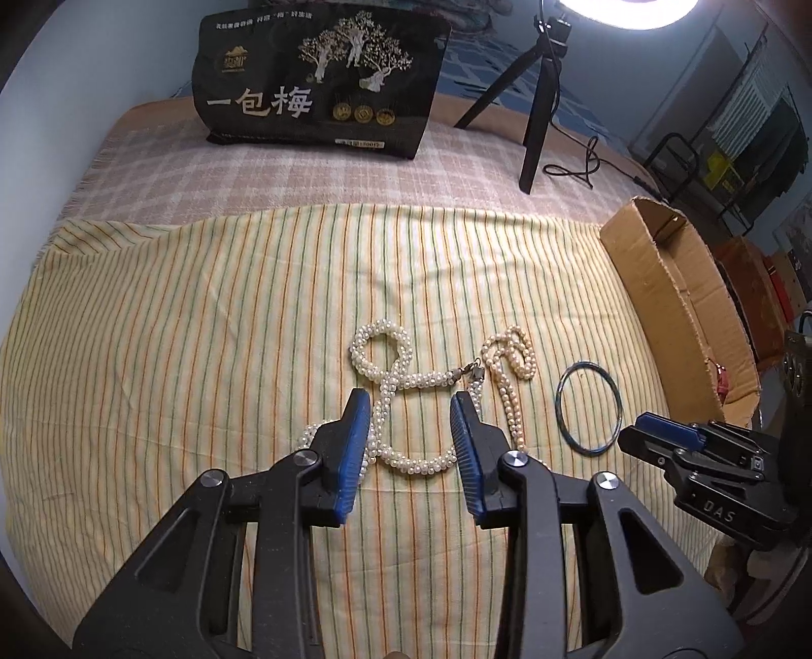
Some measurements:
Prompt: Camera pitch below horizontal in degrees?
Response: 63°

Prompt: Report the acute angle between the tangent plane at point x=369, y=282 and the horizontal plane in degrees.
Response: 0°

